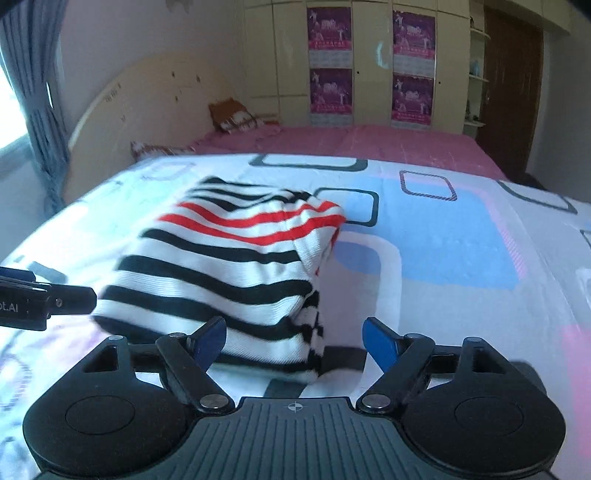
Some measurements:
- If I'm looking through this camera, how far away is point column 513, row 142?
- Around 2.30 m.
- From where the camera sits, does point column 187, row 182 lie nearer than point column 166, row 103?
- Yes.
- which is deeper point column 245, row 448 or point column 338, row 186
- Point column 338, row 186.
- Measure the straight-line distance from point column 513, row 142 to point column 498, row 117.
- Around 0.39 m.
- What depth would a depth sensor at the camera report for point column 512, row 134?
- Around 2.25 m.
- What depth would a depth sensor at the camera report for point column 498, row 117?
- Around 2.19 m.
